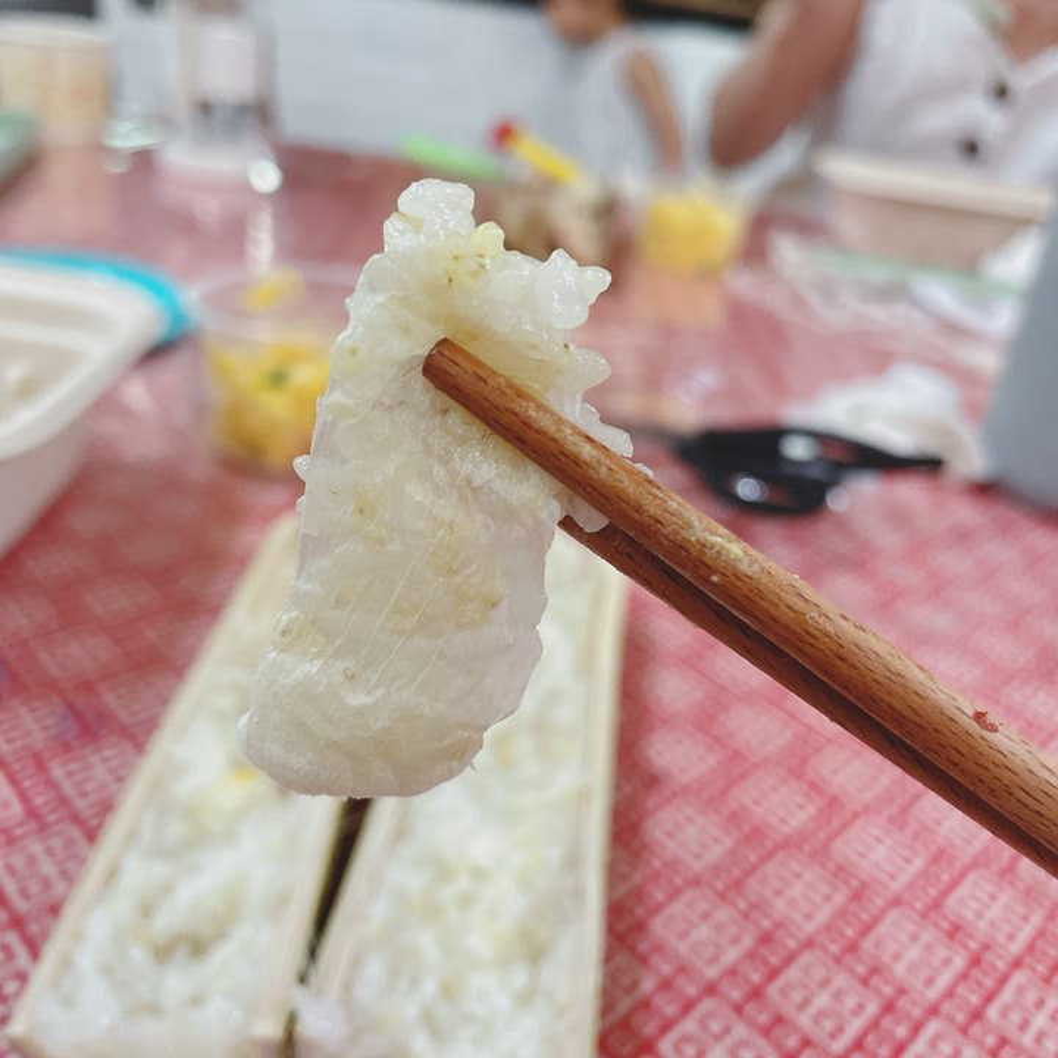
Prompt: From the camera's point of view, which is nearer: the white styrofoam container at x=925, y=210 or the small plastic tub at x=269, y=359?
Response: the small plastic tub

Prompt: For this photo, is point x=863, y=500 or point x=238, y=155 closer to the camera?
Response: point x=863, y=500

Prompt: How far off is the white napkin at x=898, y=416 from whoever took this picture?
Response: around 68.4cm

Prompt: Measure the white styrofoam container at x=925, y=210 to the small plastic tub at x=269, y=359, straight line.
Response: around 44.7cm

Prompt: Which one is deeper in the image, point x=910, y=516 or point x=393, y=532?
Response: point x=910, y=516

Prompt: Let me check the distance from point x=910, y=516 to the white napkin at x=898, y=416.
Response: around 6.3cm

Prompt: How far is point x=238, y=155 from point x=863, y=500?
Response: around 53.0cm

